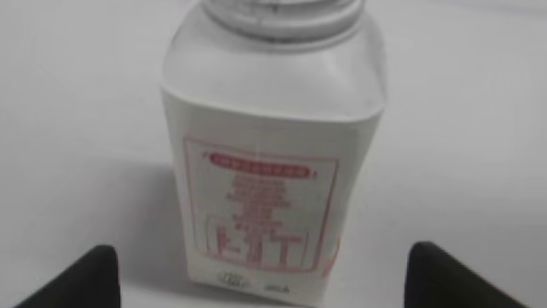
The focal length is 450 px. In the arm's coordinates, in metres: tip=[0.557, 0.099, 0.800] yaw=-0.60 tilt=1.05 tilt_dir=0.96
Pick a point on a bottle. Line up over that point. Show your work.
Bottle: at (280, 191)
Going straight down, the gripper lands at: (256, 305)
Gap right in the image ≈ 0.004 m
Gap up in the image ≈ 0.009 m
Image right, in the arm's axes = (cos(yaw), sin(yaw)) = (cos(-0.60), sin(-0.60)) = (0.825, -0.565)
Image up, in the arm's axes = (-sin(yaw), cos(yaw)) = (0.565, 0.825)
Move = gap right · image right + gap up · image up = 0.004 · (0.825, -0.565) + 0.009 · (0.565, 0.825) = (0.008, 0.005) m
Goal = tip + move = (0.557, 0.099) + (0.008, 0.005) = (0.565, 0.104) m
Distance to move = √(0.008² + 0.005²) = 0.009 m
Lined up before moving (within 0.02 m)? 0.009 < 0.02, so yes
